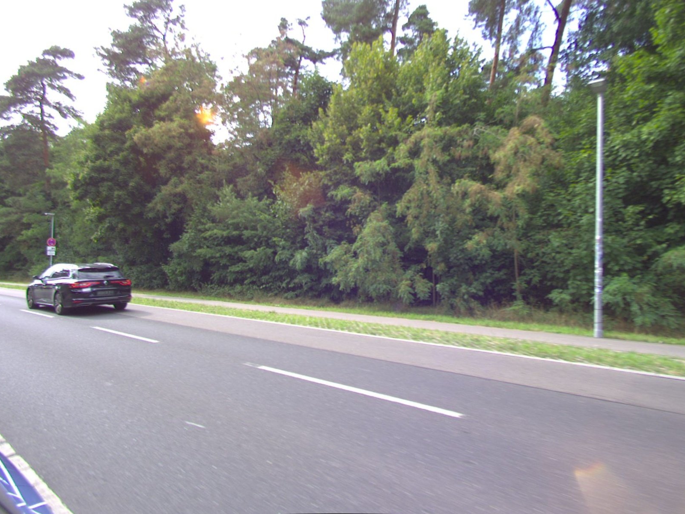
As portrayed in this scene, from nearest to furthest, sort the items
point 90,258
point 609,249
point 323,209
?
point 609,249 < point 323,209 < point 90,258

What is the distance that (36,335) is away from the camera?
29.4 ft

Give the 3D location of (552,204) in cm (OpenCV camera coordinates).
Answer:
(695, -170, 1419)

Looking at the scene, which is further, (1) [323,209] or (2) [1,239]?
(2) [1,239]

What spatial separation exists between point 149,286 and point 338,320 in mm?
5310

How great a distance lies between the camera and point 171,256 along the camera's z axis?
28542 mm

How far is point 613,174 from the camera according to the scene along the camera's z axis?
37.1 feet

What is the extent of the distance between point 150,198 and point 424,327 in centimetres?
2365

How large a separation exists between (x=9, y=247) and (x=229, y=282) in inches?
1357

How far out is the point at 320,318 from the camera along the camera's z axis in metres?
11.9

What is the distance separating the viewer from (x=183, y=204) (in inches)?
1165

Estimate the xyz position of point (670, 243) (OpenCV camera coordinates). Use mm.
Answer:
(9352, -374, 12205)

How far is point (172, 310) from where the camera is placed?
45.2ft

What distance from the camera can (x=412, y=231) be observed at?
1626cm

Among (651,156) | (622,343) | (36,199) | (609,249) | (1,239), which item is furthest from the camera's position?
(1,239)

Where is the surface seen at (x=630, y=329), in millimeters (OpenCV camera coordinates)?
(7289, 1769, 10821)

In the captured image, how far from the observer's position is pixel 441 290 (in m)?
13.8

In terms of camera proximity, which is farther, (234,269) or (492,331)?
(234,269)

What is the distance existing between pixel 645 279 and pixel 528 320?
305 cm

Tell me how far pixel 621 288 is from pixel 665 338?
136 cm

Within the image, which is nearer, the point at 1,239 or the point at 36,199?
the point at 36,199

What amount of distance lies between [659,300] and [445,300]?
577cm

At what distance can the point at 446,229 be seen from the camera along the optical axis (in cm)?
1579
